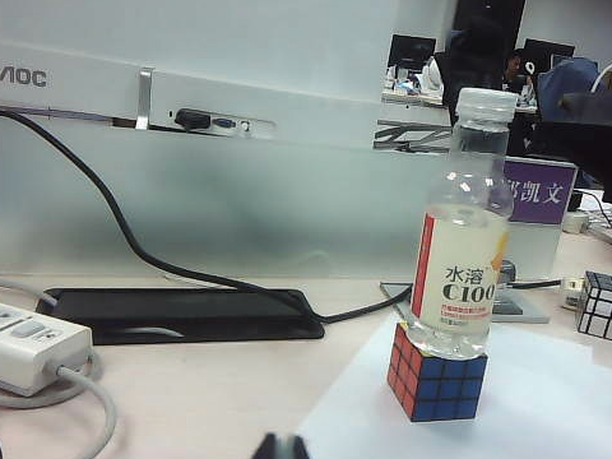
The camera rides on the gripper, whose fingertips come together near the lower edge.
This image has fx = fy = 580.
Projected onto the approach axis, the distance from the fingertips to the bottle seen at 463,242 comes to 29.3 centimeters.
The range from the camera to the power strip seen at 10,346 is 40.1 centimeters.
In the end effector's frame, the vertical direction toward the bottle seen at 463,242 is down.
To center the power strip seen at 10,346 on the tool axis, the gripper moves 22.0 centimeters to the left and 19.5 centimeters down.
